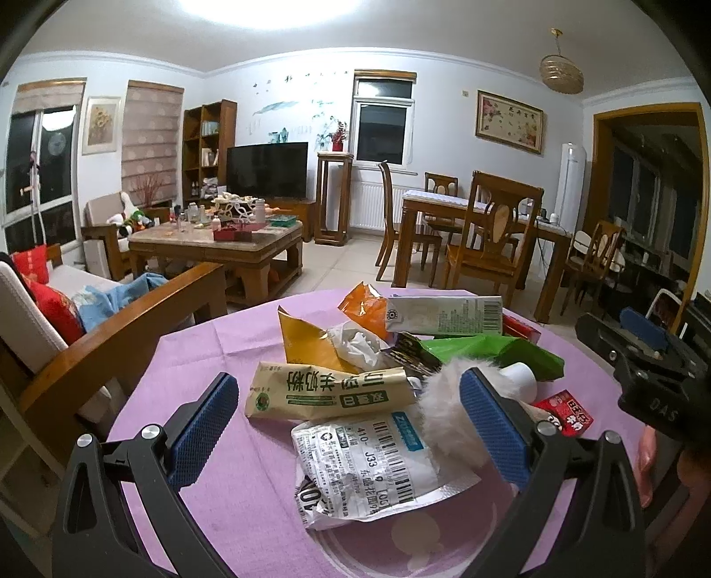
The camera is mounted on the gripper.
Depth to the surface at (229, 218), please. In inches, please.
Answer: 76.2 in or so.
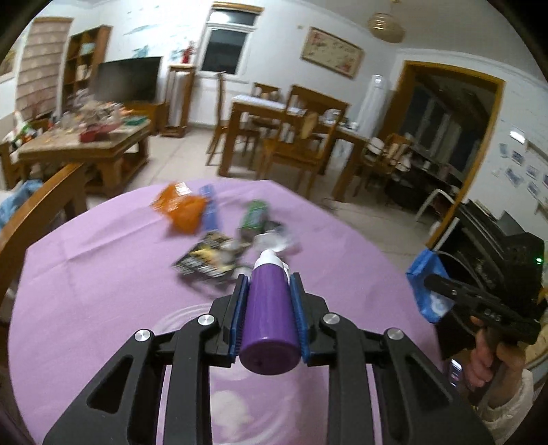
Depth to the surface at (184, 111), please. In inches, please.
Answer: 106.3 in or so.
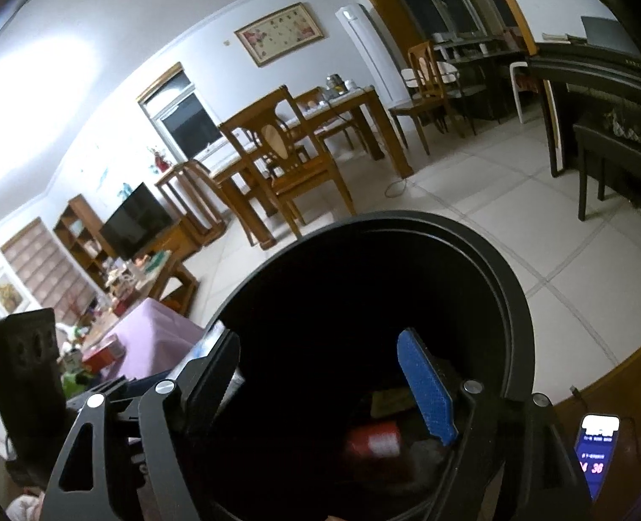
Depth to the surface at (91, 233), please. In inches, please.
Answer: 118.8 in or so.
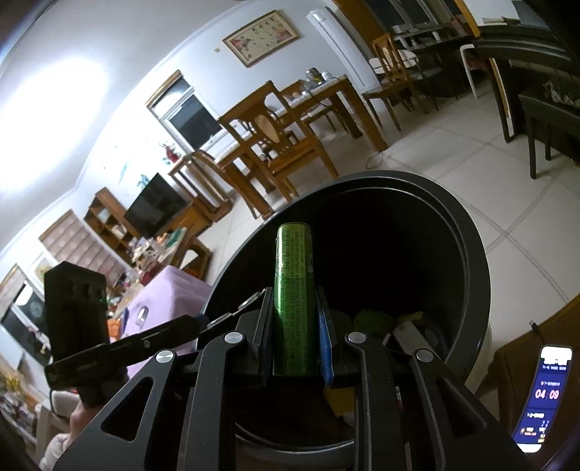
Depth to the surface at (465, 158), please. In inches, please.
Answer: 46.5 in or so.
